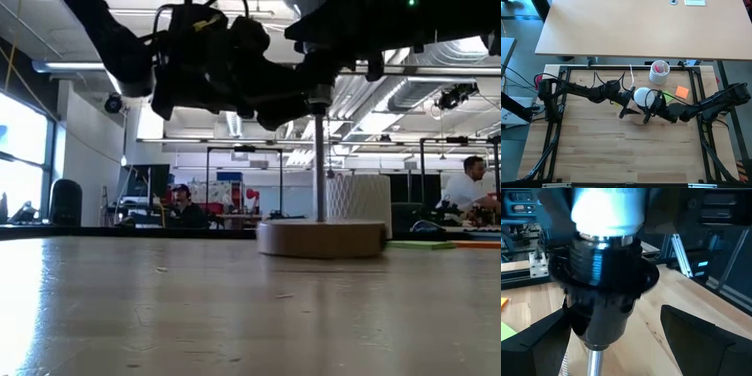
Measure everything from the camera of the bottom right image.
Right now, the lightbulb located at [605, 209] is 0.065 m from the gripper tips.
